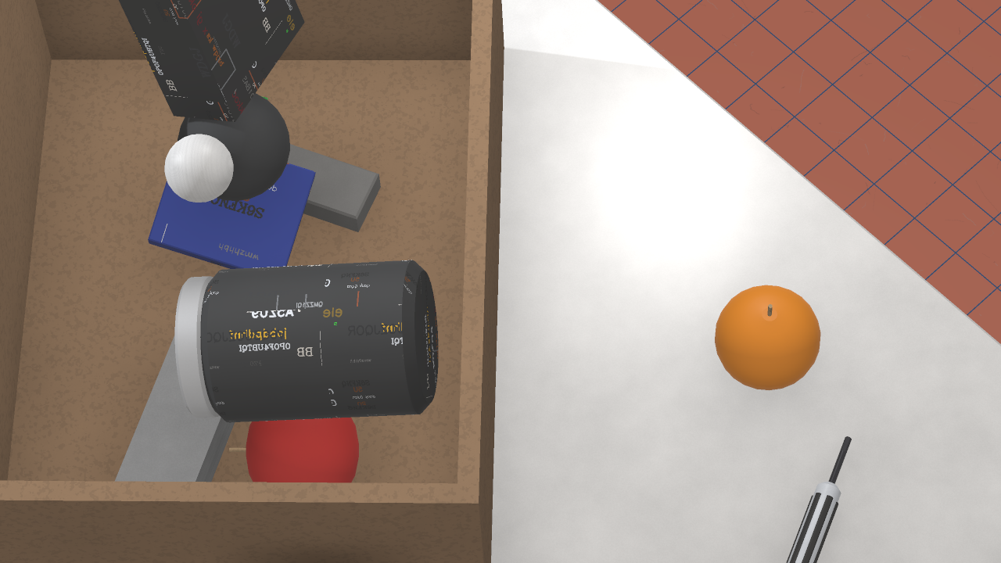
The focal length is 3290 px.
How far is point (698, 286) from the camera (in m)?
2.005
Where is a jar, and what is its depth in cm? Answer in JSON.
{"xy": [308, 342], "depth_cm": 182.4}
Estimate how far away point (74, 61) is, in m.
2.096
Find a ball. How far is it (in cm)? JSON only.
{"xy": [199, 168], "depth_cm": 189.1}
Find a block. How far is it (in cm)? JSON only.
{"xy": [337, 188], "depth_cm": 202.2}
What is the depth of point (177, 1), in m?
1.858
